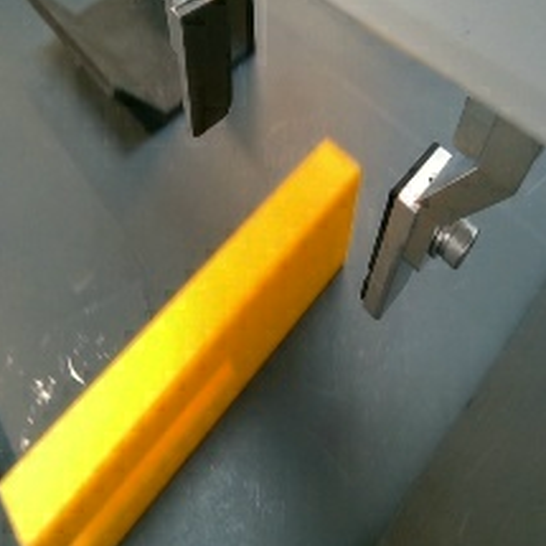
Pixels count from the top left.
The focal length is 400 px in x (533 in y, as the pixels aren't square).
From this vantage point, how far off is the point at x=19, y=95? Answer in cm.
around 26.9 centimeters
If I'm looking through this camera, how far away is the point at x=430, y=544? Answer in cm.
around 13.5 centimeters
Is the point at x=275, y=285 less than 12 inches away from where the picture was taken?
yes
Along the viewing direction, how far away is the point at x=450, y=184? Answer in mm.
around 97 millimeters
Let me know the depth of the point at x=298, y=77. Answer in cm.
around 27.0 centimeters
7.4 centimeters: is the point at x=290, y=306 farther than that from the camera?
yes
